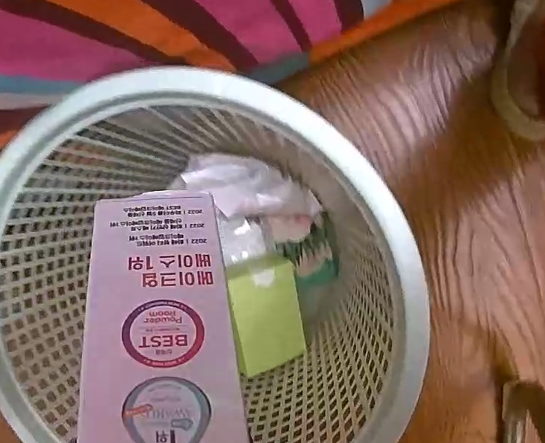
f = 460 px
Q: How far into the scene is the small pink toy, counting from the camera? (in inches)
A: not visible
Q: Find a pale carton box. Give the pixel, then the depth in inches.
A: <163, 375>, 3.2 inches
